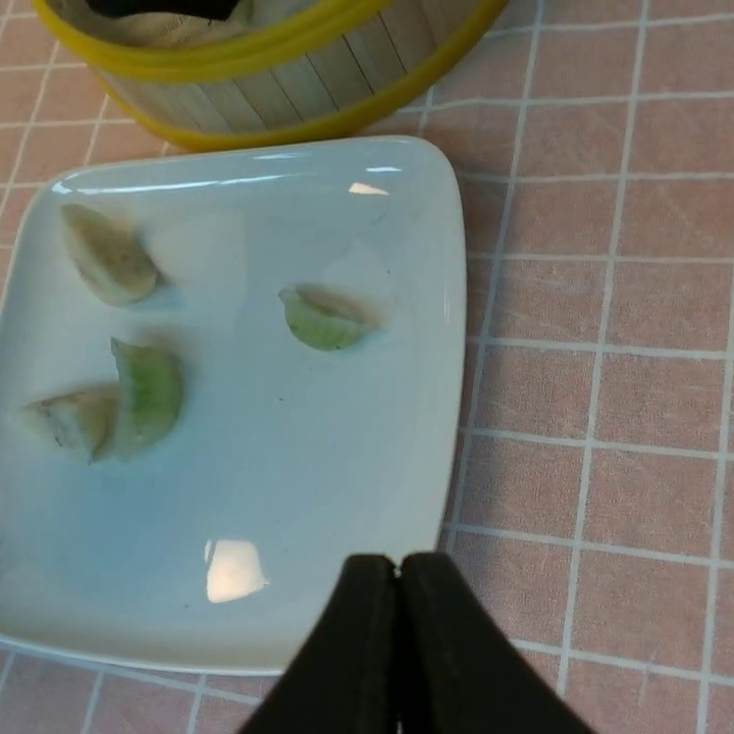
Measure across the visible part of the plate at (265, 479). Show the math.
Real size: about 23.6 cm
Opposite edges: (179, 671), (224, 153)
Size in the image = sqrt((224 - 179)^2 + (671 - 153)^2) = 520 px
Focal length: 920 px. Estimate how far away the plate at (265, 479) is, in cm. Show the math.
Depth = focal length * real size / size in the image = 920 * 23.6 / 520 = 41.8 cm
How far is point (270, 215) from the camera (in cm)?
43.5
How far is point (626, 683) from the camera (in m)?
0.319
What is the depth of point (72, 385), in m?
0.442
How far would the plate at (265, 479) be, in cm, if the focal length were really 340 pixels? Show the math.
Depth = focal length * real size / size in the image = 340 * 23.6 / 520 = 15.4 cm
